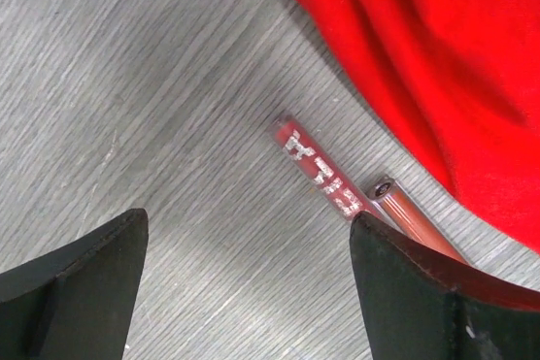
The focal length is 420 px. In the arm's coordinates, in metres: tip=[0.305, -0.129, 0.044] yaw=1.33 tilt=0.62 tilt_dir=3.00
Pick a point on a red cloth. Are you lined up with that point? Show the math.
Red cloth: pixel (527, 57)
Going straight down, the gripper lands at: (251, 192)
Offset right in the picture ≈ 0.076 m
Offset up in the picture ≈ 0.056 m
Picture right, in the arm's axes = (cos(yaw), sin(yaw)) = (cos(1.33), sin(1.33)) = (0.238, 0.971)
Picture up, in the arm's axes = (-sin(yaw), cos(yaw)) = (-0.971, 0.238)
Move = offset right * picture right + offset up * picture up = 0.076 * (0.238, 0.971) + 0.056 * (-0.971, 0.238) = (-0.036, 0.087) m
New position = tip + move = (0.305, -0.129) + (-0.036, 0.087) = (0.269, -0.042) m
Distance to move = sqrt((-0.036)^2 + 0.087^2) = 0.094 m
Lined up (within 0.02 m)? 0.094 >= 0.02, so no
